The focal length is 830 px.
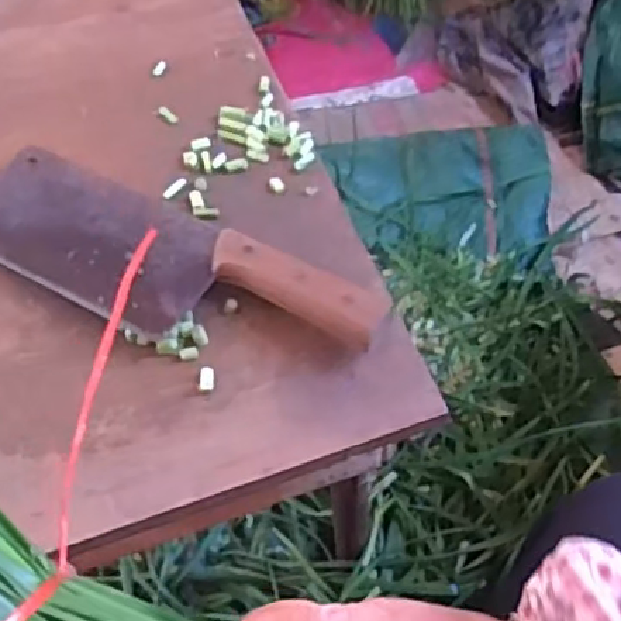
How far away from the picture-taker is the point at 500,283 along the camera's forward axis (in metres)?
0.997

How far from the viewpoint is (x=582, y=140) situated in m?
1.136

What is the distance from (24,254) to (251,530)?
399mm

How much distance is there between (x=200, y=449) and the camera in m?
0.477

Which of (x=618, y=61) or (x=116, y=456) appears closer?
(x=116, y=456)

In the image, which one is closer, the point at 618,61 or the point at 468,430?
the point at 468,430

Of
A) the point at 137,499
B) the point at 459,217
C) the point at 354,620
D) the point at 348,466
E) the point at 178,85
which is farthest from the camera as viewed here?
the point at 459,217

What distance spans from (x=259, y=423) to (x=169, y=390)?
5.7cm

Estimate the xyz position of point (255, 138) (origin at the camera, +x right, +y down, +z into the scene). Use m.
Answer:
(-0.036, -0.112, 0.601)

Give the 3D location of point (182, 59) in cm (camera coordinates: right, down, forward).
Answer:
(-9.0, -17.4, 64.9)

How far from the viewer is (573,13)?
1.147m

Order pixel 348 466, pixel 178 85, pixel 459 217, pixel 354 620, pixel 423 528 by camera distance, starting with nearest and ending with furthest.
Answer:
pixel 354 620
pixel 348 466
pixel 178 85
pixel 423 528
pixel 459 217

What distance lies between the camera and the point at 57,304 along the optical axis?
52.8 cm

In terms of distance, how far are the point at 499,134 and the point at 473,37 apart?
0.189m

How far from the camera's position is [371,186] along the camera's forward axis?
3.432ft

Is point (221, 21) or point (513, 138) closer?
point (221, 21)

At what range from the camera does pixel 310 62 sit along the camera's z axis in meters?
1.230

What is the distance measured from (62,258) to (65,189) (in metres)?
0.057

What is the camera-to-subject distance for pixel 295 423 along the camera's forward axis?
1.582 ft

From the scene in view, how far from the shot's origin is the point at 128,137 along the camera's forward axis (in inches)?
23.84

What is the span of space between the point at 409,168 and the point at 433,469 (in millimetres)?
431

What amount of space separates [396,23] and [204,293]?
0.838 m

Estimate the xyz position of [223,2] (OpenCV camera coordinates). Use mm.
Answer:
(-63, -225, 685)
